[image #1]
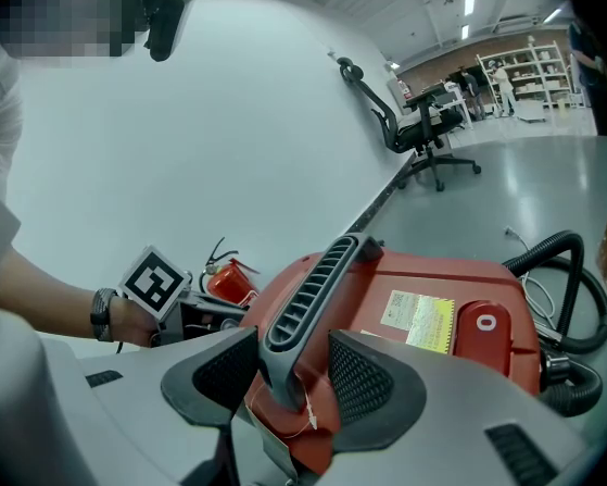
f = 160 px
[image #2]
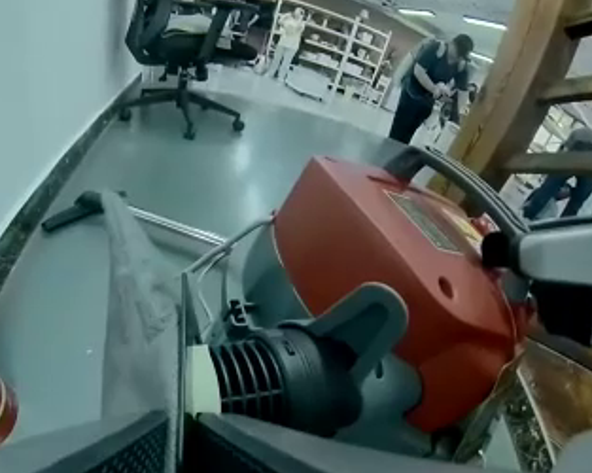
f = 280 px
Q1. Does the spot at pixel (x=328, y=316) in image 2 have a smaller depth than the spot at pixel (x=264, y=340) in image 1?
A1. No

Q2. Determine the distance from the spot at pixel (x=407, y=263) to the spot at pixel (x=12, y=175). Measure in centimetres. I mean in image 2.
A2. 70.6 cm

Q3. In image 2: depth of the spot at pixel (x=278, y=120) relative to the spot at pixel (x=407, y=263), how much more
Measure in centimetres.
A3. 193.1 cm

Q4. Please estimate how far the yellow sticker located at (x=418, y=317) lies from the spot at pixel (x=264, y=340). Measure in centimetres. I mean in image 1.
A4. 10.4 cm

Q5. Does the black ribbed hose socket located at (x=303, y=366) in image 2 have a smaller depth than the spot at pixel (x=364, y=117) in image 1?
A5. Yes

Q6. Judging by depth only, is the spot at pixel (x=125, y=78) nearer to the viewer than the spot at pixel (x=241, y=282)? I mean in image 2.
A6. No

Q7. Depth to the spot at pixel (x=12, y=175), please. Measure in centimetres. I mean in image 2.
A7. 40.7 cm

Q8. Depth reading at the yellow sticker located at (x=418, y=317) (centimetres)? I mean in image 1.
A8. 9.3 cm

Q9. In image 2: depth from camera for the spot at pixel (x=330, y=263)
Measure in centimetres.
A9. 17.3 cm

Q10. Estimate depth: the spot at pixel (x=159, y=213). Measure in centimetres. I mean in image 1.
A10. 43.8 cm

